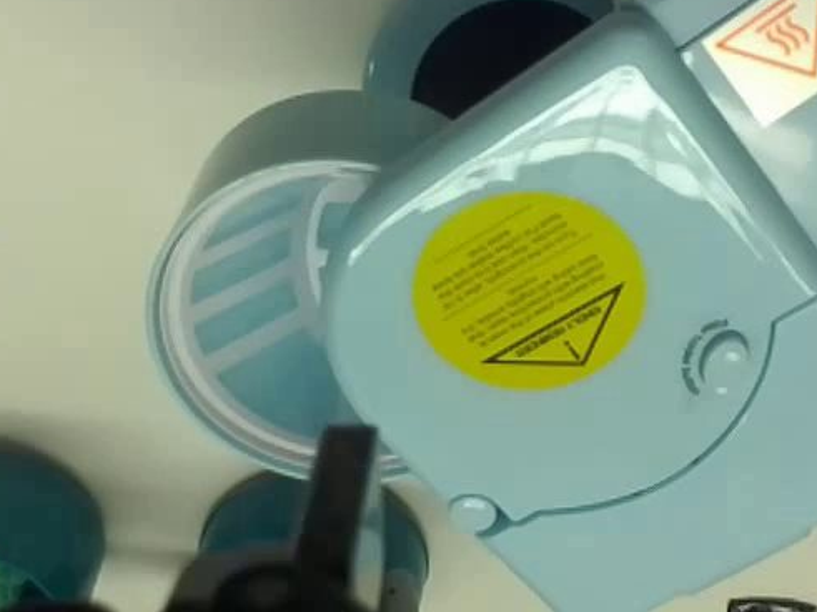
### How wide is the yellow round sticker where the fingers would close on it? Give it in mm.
Approximately 64 millimetres

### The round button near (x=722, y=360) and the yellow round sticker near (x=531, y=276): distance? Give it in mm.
Approximately 62 millimetres

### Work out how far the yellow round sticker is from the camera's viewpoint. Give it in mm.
Approximately 337 millimetres

